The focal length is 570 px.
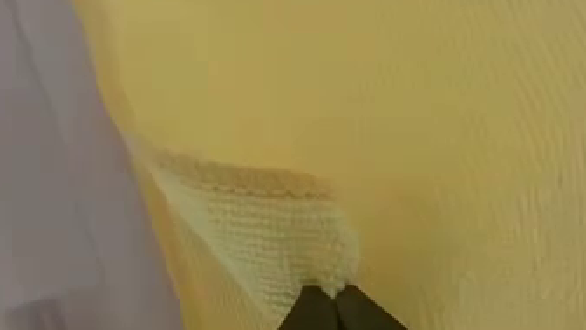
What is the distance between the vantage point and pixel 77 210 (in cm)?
18.6

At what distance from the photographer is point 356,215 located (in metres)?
0.165

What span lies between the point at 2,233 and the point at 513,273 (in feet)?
0.545

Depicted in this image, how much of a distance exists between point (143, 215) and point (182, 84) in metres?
0.044

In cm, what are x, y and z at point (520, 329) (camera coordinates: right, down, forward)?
(6.3, 4.6, 15.7)

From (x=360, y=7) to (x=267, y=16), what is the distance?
0.027m

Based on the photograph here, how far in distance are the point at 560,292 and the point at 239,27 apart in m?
0.117

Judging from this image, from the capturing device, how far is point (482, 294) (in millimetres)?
159

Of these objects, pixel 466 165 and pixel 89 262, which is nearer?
pixel 466 165

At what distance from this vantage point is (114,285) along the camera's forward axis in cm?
18.5

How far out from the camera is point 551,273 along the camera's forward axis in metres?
0.155

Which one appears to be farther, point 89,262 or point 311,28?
point 89,262

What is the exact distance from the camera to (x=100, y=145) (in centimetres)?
18.2

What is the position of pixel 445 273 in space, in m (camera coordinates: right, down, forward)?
(0.043, 0.031, 0.161)

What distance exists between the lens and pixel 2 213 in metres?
0.191

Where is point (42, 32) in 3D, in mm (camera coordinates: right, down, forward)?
(-81, -43, 183)

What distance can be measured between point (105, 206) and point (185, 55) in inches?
2.21

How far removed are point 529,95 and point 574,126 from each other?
0.047 ft

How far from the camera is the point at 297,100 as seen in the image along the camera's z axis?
0.167 m

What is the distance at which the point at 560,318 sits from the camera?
15.5 cm

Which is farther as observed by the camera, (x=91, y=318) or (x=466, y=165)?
(x=91, y=318)
